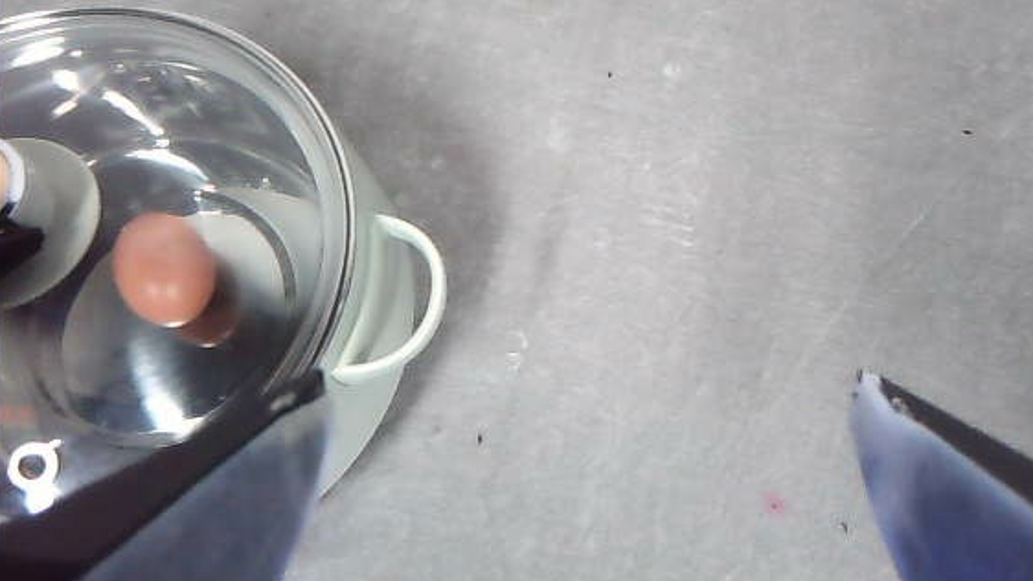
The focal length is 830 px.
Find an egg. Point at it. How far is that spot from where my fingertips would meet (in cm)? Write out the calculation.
Where the fingertips would meet: pixel (592, 390), depth ≈ 13.4 cm
Egg: pixel (164, 265), depth ≈ 38.3 cm
Forward = object depth − fingertip depth = 38.3 − 13.4 = 24.9 cm
Right of the fingertips ≈ -19.7 cm
Down from the fingertips ≈ -1.0 cm
Straight-line distance = √(forward² + right² + down²) = √(24.9² + (-19.7)² + (-1.0)²) = 31.8 cm
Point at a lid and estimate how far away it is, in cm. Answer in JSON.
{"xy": [181, 201], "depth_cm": 44.2}
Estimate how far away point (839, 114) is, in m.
0.512
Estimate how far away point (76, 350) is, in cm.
41.5
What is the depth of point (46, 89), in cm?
37.2
